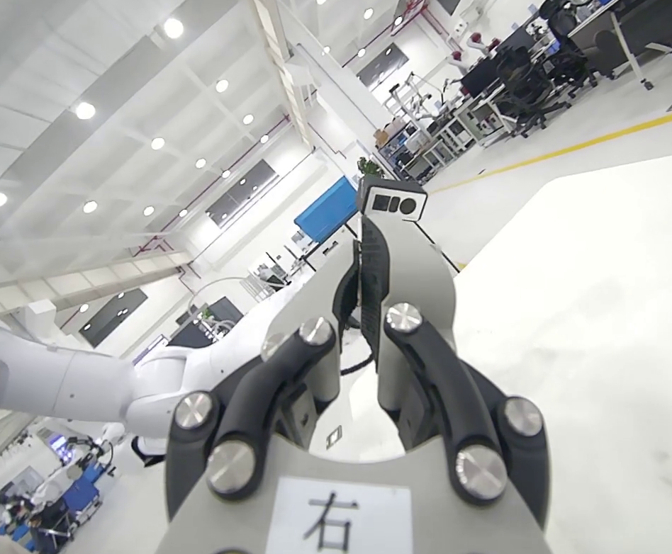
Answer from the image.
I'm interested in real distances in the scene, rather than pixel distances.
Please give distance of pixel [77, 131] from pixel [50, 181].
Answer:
0.82 metres
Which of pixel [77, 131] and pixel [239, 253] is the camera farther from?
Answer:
Pixel [239, 253]
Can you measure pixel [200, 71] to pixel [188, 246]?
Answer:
3.45 metres
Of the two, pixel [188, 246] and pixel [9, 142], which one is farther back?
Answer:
Pixel [188, 246]
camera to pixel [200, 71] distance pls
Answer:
4.27 metres
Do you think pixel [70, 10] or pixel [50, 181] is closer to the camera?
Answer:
Pixel [70, 10]
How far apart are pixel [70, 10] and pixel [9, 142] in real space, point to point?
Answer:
1.45 metres
